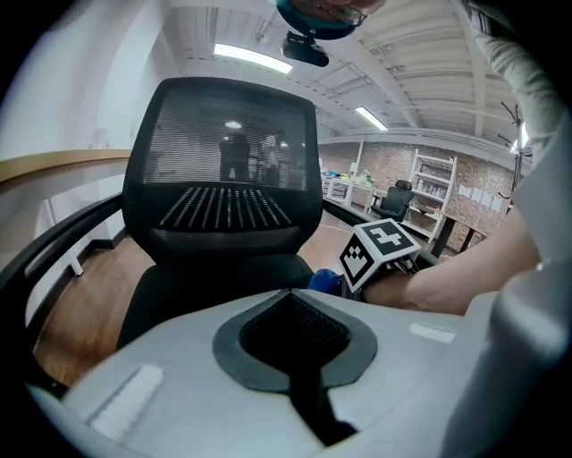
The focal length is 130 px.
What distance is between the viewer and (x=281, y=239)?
40.0cm

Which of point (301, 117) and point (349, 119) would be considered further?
point (349, 119)

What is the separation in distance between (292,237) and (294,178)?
0.564ft

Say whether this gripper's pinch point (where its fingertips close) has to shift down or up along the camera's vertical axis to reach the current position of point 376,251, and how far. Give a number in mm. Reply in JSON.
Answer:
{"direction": "up", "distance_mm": 25}

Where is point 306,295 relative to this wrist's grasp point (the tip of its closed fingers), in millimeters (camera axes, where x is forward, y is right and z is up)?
(-15, 6, 1)

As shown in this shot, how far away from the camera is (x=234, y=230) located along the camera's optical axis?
333 millimetres

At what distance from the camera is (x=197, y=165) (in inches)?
10.11

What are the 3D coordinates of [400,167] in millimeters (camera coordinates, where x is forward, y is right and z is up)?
(3113, 3358, 1735)

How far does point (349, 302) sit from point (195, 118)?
0.44m

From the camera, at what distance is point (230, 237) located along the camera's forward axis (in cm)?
33.9

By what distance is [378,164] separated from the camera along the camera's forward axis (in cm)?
368.7

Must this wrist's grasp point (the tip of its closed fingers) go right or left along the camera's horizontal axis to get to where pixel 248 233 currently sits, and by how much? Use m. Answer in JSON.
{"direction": "left", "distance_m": 0.110}

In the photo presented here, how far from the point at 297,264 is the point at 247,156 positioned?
13.45 inches

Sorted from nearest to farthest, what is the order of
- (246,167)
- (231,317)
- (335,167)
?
(231,317), (246,167), (335,167)

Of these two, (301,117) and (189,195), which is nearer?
(189,195)

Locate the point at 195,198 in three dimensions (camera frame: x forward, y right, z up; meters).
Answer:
(0.267, -0.207, 0.064)

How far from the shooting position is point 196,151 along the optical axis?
0.25 metres

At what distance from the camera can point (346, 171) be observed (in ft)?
15.22

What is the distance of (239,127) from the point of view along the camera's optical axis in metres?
0.28

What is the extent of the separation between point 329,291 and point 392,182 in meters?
4.67

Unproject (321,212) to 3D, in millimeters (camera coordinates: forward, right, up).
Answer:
(373, 96, 39)

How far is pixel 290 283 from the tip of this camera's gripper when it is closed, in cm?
26.0

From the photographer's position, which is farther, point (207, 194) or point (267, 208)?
point (267, 208)

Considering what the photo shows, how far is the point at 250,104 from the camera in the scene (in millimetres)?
287

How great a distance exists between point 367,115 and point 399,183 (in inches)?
70.05

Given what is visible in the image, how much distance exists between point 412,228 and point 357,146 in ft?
11.00

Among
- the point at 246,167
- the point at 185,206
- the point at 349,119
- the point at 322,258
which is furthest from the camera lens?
the point at 349,119
